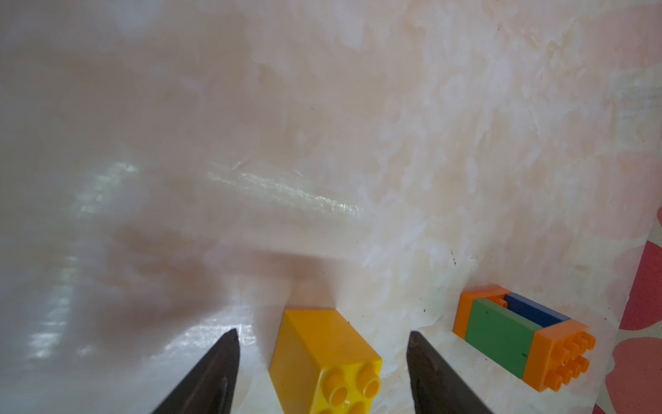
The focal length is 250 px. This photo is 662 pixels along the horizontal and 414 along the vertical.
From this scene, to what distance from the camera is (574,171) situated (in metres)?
0.274

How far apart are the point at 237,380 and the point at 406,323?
0.111 m

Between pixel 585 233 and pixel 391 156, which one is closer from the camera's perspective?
pixel 391 156

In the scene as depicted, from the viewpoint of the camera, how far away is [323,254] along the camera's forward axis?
0.131m

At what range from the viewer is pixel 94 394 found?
0.091 meters

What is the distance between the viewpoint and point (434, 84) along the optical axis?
14.8 centimetres

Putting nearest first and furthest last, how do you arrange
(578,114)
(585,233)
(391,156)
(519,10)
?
(391,156)
(519,10)
(578,114)
(585,233)

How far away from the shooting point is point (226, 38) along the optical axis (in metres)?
0.091

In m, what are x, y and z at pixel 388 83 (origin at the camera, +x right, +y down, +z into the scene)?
(0.030, -0.061, 0.132)

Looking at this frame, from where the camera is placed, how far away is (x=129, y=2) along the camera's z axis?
7.5cm

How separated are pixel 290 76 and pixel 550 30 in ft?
0.752

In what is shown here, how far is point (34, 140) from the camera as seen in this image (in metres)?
0.071

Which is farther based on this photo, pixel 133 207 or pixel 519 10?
pixel 519 10

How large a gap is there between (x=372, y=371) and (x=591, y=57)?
337mm

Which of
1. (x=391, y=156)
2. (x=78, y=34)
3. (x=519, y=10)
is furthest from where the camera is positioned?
(x=519, y=10)

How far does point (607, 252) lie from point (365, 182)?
0.467 meters

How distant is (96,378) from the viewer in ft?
0.296

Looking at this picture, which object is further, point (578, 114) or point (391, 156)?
point (578, 114)

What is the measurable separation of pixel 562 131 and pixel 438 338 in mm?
216

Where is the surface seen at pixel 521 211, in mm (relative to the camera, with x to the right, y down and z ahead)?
(170, 3, 231)

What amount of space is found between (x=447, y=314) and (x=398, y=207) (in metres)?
0.103

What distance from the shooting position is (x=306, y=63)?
0.108 meters

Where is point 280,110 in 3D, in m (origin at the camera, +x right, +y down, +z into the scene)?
(-0.022, -0.039, 0.106)
